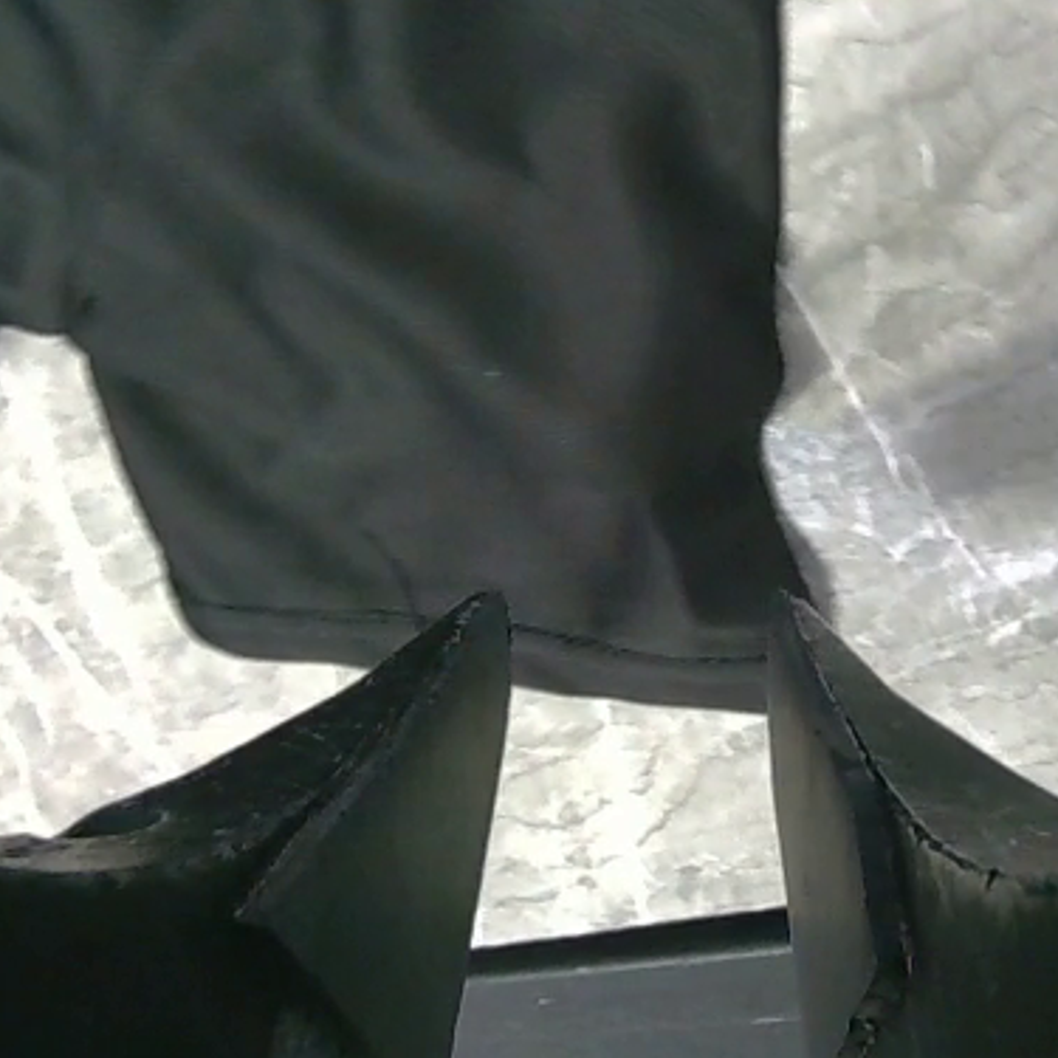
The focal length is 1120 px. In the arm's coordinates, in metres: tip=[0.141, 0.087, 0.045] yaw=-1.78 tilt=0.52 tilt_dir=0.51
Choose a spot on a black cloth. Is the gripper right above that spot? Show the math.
Black cloth: at (365, 125)
Where the gripper would land: (728, 494)
Gap right in the picture ~ -0.060 m
Gap up in the picture ~ 0.055 m
Picture right, in the arm's axes = (cos(yaw), sin(yaw)) = (cos(-1.78), sin(-1.78)) = (-0.208, -0.978)
Picture up, in the arm's axes = (-sin(yaw), cos(yaw)) = (0.978, -0.208)
Move = gap right * picture right + gap up * picture up = -0.060 * (-0.208, -0.978) + 0.055 * (0.978, -0.208) = (0.066, 0.047) m
Target = tip + move = (0.141, 0.087) + (0.066, 0.047) = (0.207, 0.134) m
Distance to move = sqrt(0.066**2 + 0.047**2) = 0.081 m
Lined up (within 0.02 m)? 0.081 >= 0.02, so no
